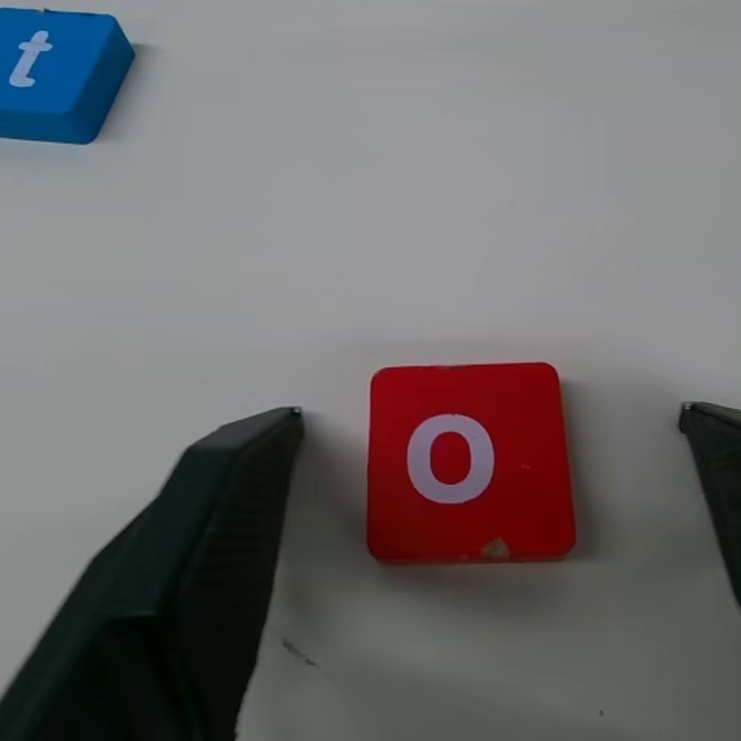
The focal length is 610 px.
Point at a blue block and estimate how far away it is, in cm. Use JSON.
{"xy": [42, 73], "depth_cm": 12.9}
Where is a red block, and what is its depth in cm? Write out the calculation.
Position in the image: (471, 485)
Opposite edges: (369, 465), (566, 460)
Span in pixels = sqrt((566 - 369)**2 + (465 - 460)**2) = 197 px
True span ~ 3.0 cm
Depth = focal length * true span / span in pixels = 610 * 3.0 / 197 = 9.3 cm
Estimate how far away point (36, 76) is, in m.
0.129
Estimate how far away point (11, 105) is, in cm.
12.6
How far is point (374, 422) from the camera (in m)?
0.096
